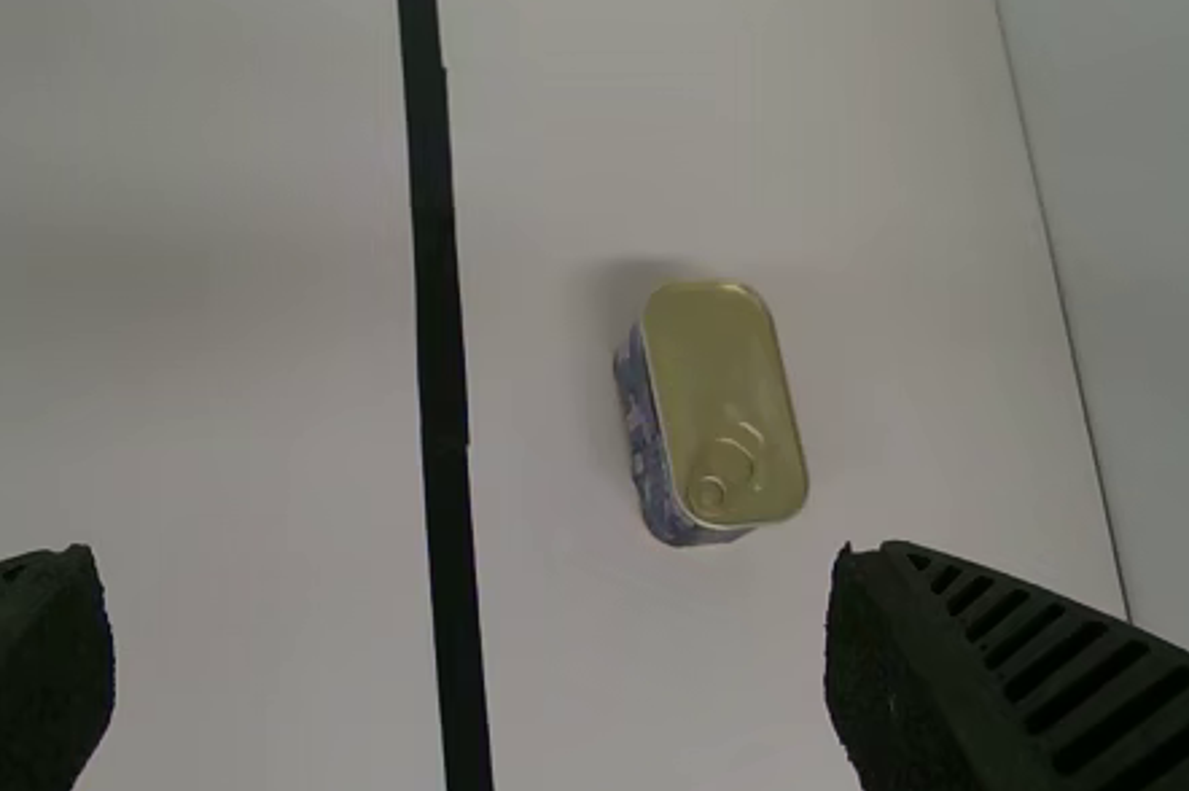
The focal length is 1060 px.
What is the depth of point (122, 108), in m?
0.43
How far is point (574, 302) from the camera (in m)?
0.46
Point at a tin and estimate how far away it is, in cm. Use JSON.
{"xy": [722, 404], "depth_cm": 40.8}
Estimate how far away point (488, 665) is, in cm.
40.8
